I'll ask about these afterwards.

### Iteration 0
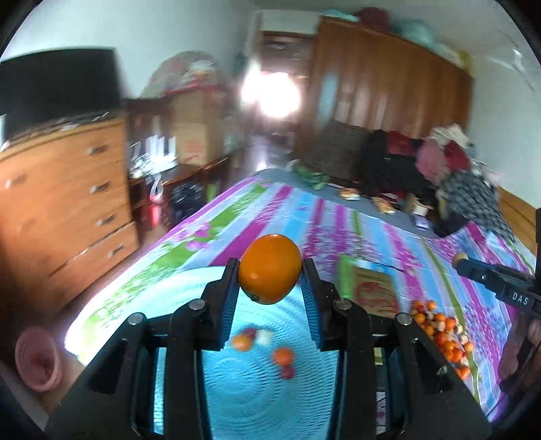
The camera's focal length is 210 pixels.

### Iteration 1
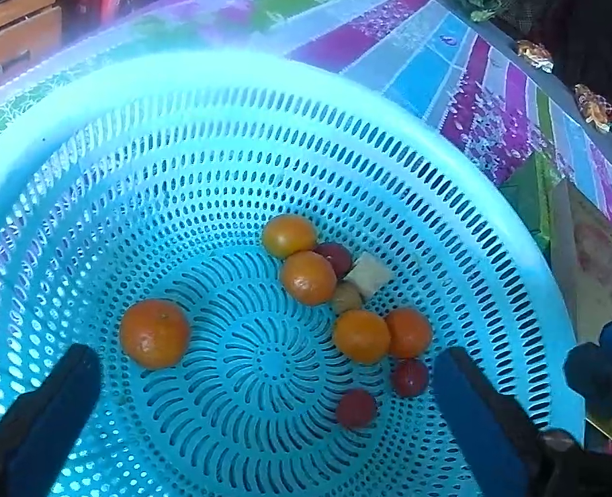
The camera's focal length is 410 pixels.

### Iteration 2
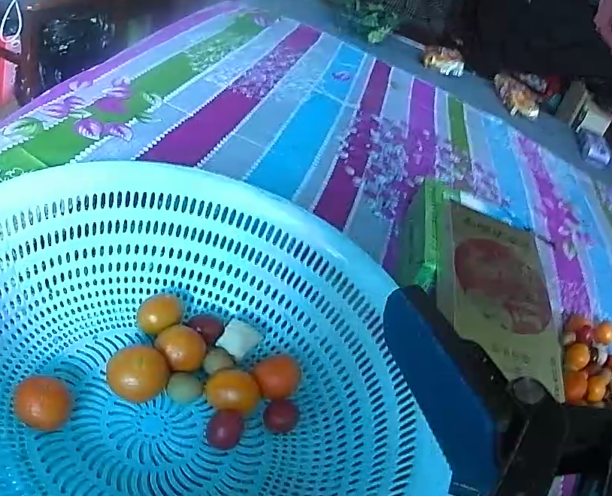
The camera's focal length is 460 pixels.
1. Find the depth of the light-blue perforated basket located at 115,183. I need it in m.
0.32 m
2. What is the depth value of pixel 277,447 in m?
0.33 m
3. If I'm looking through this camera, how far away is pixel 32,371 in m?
0.29 m
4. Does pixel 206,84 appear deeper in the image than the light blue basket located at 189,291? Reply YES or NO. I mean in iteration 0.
YES
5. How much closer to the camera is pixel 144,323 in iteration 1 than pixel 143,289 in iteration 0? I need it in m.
0.18 m
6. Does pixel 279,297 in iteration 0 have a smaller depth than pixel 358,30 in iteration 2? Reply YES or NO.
YES
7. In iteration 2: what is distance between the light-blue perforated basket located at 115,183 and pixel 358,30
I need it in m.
0.98 m
